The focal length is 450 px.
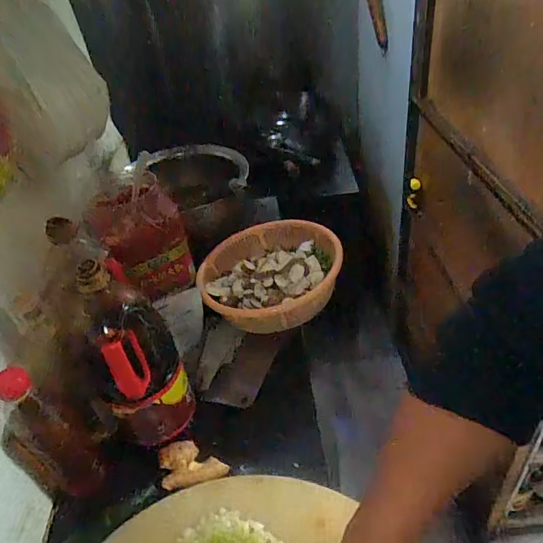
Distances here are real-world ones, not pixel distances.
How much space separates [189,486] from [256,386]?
17.4 cm

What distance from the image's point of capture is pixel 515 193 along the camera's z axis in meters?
0.81

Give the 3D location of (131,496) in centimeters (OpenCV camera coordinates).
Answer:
(-17.5, 28.2, 56.6)

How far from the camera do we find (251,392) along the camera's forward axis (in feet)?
2.26

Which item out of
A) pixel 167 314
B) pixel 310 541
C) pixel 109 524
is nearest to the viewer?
pixel 310 541

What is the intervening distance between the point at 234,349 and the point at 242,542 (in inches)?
11.41

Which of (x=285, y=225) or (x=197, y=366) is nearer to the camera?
(x=197, y=366)

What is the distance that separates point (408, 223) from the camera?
4.084 ft

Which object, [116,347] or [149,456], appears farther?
[149,456]

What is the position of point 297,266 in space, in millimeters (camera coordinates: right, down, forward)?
(41, -8, 726)

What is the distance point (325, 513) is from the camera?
0.51m

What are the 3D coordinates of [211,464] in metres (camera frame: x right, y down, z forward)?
(-0.079, 0.253, 0.596)

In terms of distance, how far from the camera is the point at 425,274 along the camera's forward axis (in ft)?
4.15

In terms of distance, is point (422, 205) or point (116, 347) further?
point (422, 205)

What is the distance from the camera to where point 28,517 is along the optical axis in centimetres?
51.9

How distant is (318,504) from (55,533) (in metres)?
0.31

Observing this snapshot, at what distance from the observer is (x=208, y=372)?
0.70 m

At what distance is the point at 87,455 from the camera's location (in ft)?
1.85

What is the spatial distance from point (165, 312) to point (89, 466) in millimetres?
232

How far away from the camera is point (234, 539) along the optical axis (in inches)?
19.37

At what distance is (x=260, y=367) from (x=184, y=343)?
12.5 centimetres

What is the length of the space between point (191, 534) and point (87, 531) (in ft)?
0.45

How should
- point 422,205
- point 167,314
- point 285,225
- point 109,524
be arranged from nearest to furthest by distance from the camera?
1. point 109,524
2. point 167,314
3. point 285,225
4. point 422,205
